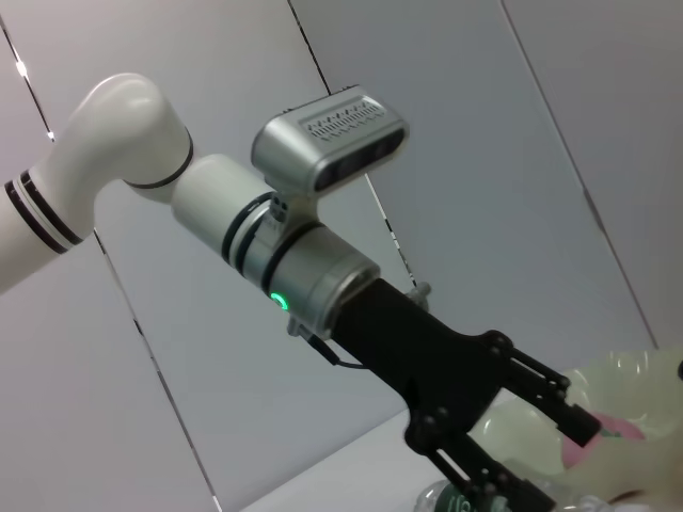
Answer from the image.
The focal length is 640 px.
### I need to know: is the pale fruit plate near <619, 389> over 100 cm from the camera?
No.

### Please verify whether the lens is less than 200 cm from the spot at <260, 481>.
Yes.

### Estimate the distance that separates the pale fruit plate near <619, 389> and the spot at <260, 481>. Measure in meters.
~0.503 m.

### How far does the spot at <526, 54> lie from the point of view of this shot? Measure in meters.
~0.647 m.

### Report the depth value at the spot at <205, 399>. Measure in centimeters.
~87.7 cm.

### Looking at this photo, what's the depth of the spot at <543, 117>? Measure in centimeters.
~66.1 cm.

